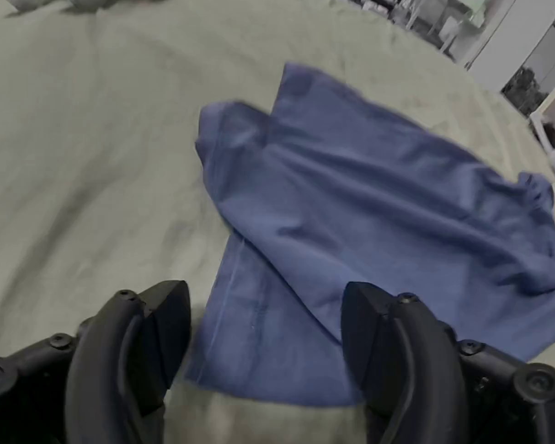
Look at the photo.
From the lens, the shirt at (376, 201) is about 0.18m away.
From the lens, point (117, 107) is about 0.16m away.
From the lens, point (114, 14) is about 0.22m away.
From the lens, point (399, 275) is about 0.16m away.
